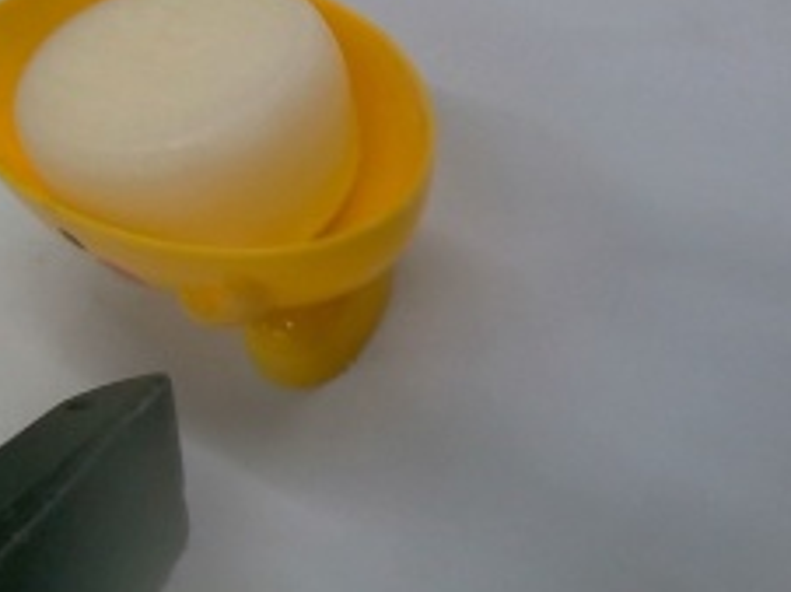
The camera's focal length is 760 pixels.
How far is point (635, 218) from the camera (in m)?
0.198
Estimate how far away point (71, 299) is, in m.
0.202
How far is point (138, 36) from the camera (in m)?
0.156
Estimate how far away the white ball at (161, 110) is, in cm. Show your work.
Physical size ≈ 6.7 cm
Opposite edges: (15, 110), (351, 110)
Size in the image = 351 - 15 = 336 px
Depth = focal length * physical size / size in the image = 760 * 6.7 / 336 = 15.2 cm
